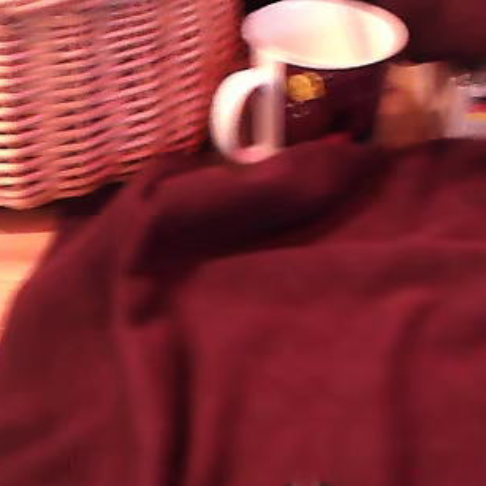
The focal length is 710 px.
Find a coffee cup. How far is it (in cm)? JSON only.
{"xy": [322, 49], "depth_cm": 40.8}
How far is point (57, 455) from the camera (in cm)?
27.2
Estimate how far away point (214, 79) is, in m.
0.390
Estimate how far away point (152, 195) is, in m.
0.338
